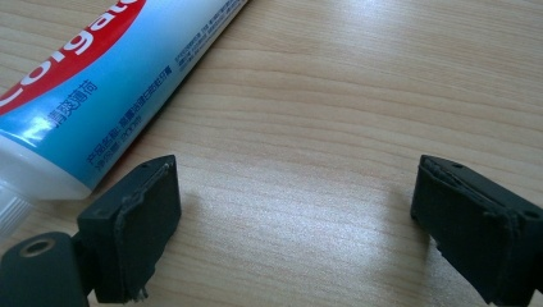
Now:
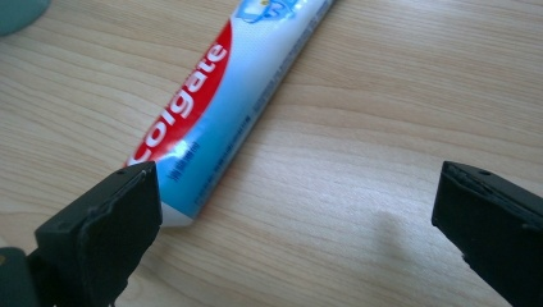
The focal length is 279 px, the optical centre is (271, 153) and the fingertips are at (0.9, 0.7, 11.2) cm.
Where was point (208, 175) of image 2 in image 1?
[109, 128]
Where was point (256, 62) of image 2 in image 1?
[179, 8]
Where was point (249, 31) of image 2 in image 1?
out of view
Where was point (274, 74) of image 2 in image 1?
[203, 28]
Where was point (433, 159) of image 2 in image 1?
[380, 117]
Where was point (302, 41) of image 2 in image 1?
[236, 2]
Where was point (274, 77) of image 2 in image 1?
[203, 30]
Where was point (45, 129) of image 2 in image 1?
out of view
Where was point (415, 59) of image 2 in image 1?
[354, 27]
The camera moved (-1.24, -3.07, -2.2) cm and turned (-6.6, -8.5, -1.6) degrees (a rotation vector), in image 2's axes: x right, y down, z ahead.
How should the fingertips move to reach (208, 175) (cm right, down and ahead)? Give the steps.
Match in image 1: (109, 128)
Lens distortion: small
Without the rotation = (109, 128) rotated by (6.6, 8.5, 1.6) degrees = (159, 94)
Disparity in y = 94 - 175 = -81 px
Pixels from centre = 94 - 153 = -59 px
Depth = (focal length * move down - pixels from centre * move ahead) / disparity = (279 * (-3.07) - (-59) * (-2.2)) / (-81) = (-856.53 - 129.8) / (-81) = -986.33 / (-81) = 12.2 cm
Right of the camera = (x - centre x) * depth / focal length = (208 - 271) * 12.2 / 279 = -2.8 cm
Down from the camera = (y - centre y) * depth / focal length = (175 - 153) * 12.2 / 279 = 1.0 cm
From the fingertips = (right, down, depth) - fingertips = (-2.8, 1.0, 12.2) - (0.9, 0.7, 11.2) = (-3.7, 0.3, 1.0) cm
Between the fingers? maybe
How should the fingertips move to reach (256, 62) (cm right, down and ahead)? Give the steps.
Match in image 1: (179, 8)
Lens distortion: small
Without the rotation = (179, 8) rotated by (6.6, 8.5, 1.6) degrees = (223, -31)
Disparity in y = -31 - 62 = -93 px
Pixels from centre = -31 - 153 = -184 px
Depth = (focal length * move down - pixels from centre * move ahead) / disparity = (279 * (-3.07) - (-184) * (-2.2)) / (-93) = (-856.53 - 404.8) / (-93) = -1261.33 / (-93) = 13.6 cm
Right of the camera = (x - centre x) * depth / focal length = (256 - 271) * 13.6 / 279 = -0.7 cm
Down from the camera = (y - centre y) * depth / focal length = (62 - 153) * 13.6 / 279 = -4.4 cm
From the fingertips = (right, down, depth) - fingertips = (-0.7, -4.4, 13.6) - (0.9, 0.7, 11.2) = (-1.6, -5.1, 2.4) cm
Between the fingers? no
